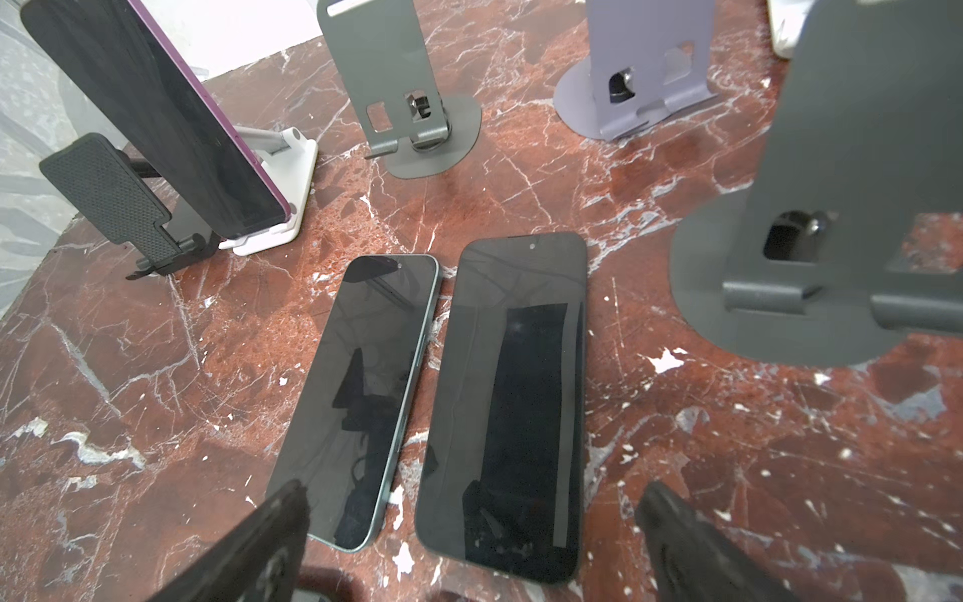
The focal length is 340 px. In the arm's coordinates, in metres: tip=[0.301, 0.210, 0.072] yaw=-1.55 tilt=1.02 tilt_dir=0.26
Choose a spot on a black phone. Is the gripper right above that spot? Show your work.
Black phone: pixel (105, 40)
Spot straight below the gripper: (515, 500)
Offset right in the picture: about -0.183 m
Offset up in the picture: about 0.211 m
Picture right, in the arm's axes = (cos(yaw), sin(yaw)) = (cos(-1.55), sin(-1.55)) = (0.021, -1.000)
Picture up, in the arm's axes = (-sin(yaw), cos(yaw)) = (1.000, 0.021)
Move = offset right * picture right + offset up * picture up = -0.183 * (0.021, -1.000) + 0.211 * (1.000, 0.021) = (0.207, 0.187) m
New position = tip + move = (0.301, 0.210) + (0.207, 0.187) = (0.508, 0.397) m
Length of the move = sqrt(0.207^2 + 0.187^2) = 0.279 m
Lined up (within 0.02 m)? 0.279 >= 0.02, so no
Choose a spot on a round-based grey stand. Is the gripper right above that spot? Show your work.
Round-based grey stand: pixel (409, 164)
Spot straight below the gripper: (515, 500)
Offset right in the picture: about -0.068 m
Offset up in the picture: about 0.216 m
Picture right, in the arm's axes = (cos(yaw), sin(yaw)) = (cos(-1.55), sin(-1.55)) = (0.021, -1.000)
Picture up, in the arm's axes = (-sin(yaw), cos(yaw)) = (1.000, 0.021)
Move = offset right * picture right + offset up * picture up = -0.068 * (0.021, -1.000) + 0.216 * (1.000, 0.021) = (0.215, 0.073) m
New position = tip + move = (0.301, 0.210) + (0.215, 0.073) = (0.516, 0.283) m
Length of the move = sqrt(0.215^2 + 0.073^2) = 0.227 m
Lined up (within 0.02 m)? 0.227 >= 0.02, so no
